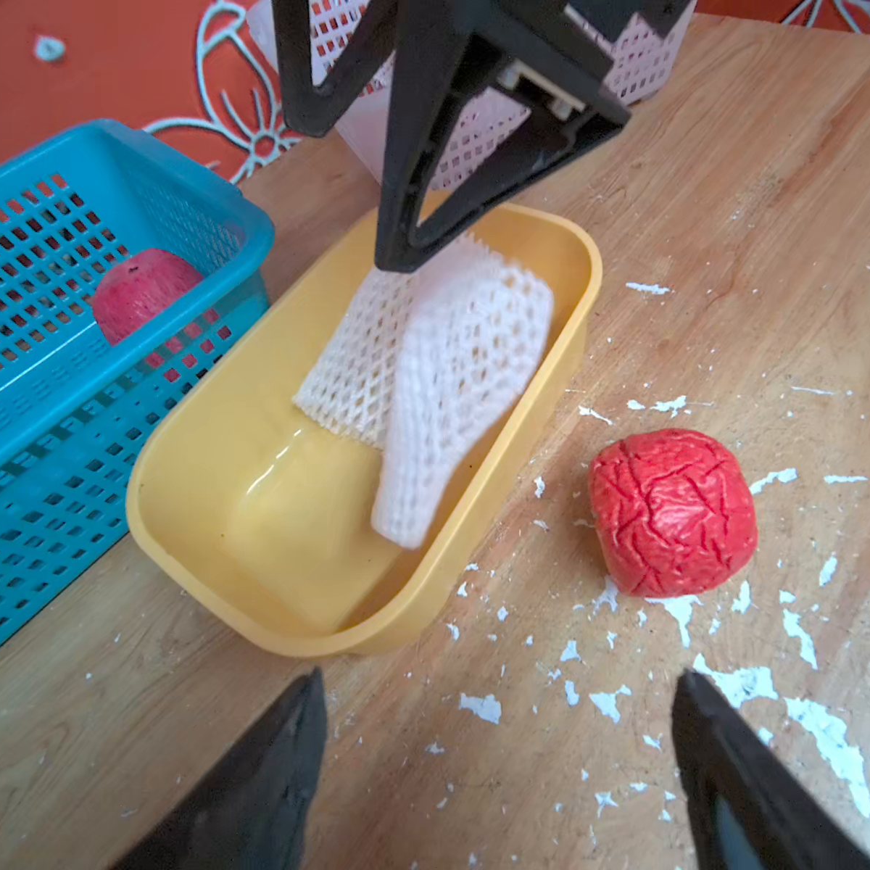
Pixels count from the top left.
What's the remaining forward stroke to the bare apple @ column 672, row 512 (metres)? Approx. 0.083 metres.
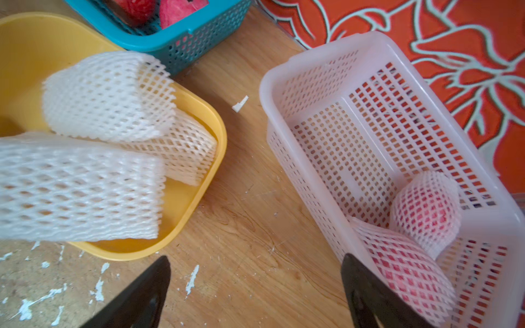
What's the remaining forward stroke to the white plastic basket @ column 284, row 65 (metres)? Approx. 0.168 metres.
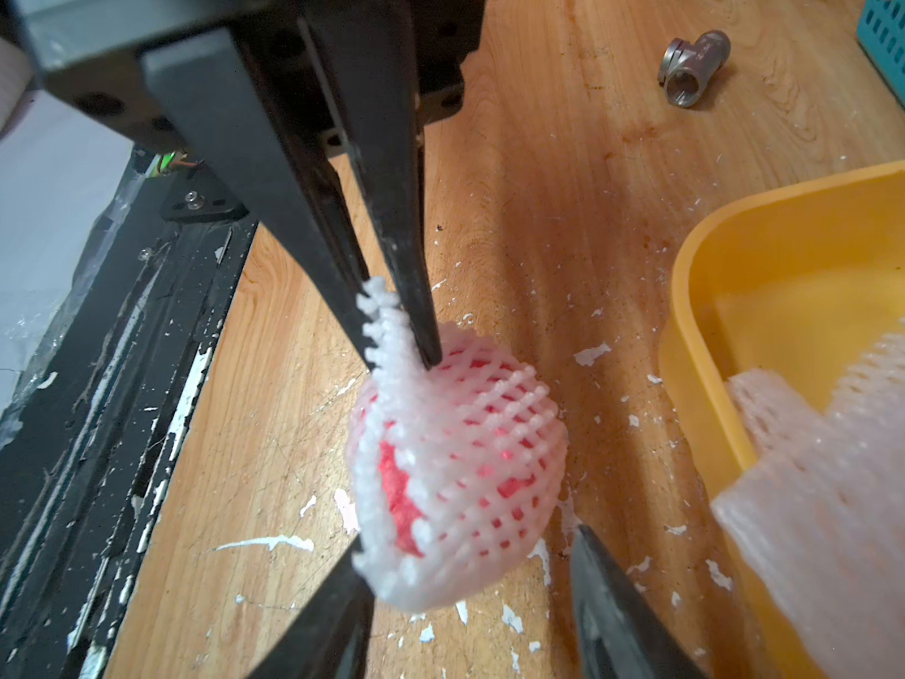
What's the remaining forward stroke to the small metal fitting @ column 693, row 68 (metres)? Approx. 0.266 metres.
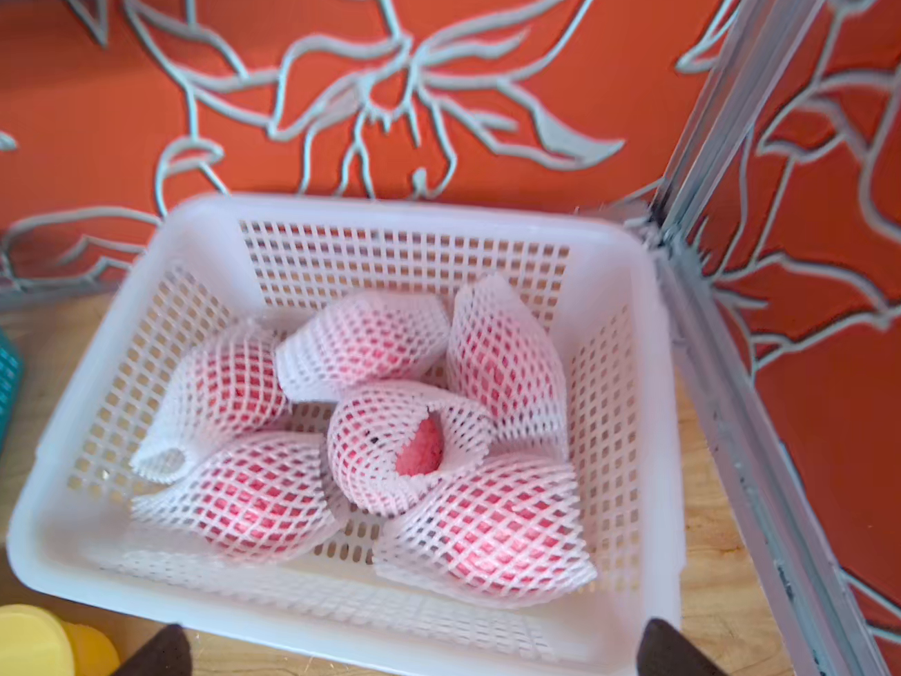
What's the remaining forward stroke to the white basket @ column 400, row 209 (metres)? Approx. 0.288 metres.
